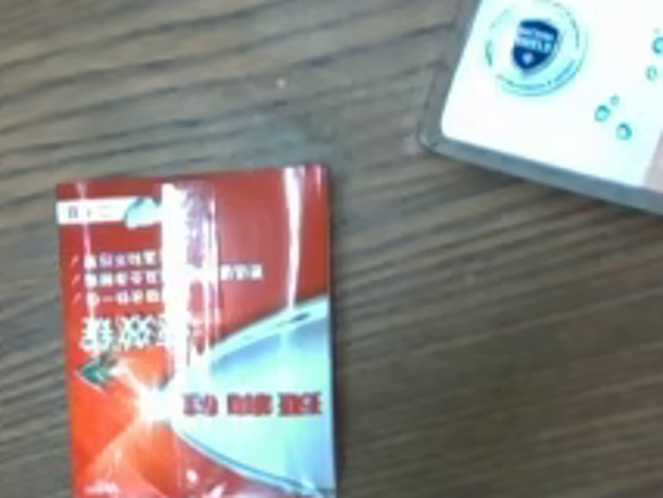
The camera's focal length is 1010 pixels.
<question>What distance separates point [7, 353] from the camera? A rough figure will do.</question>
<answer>The depth is 29 centimetres.</answer>
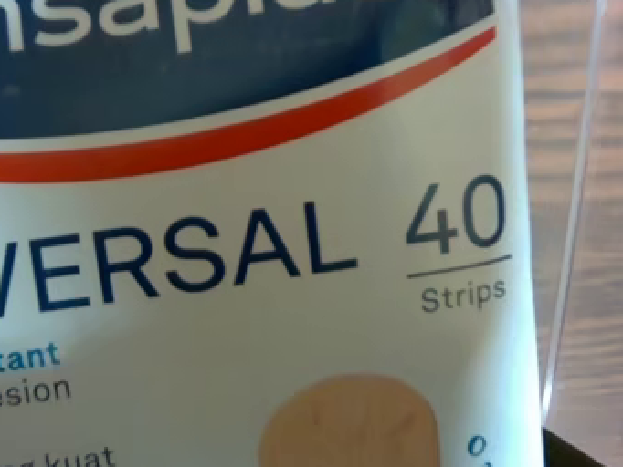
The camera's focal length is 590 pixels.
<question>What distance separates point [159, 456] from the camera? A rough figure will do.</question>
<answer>The depth is 6 centimetres.</answer>
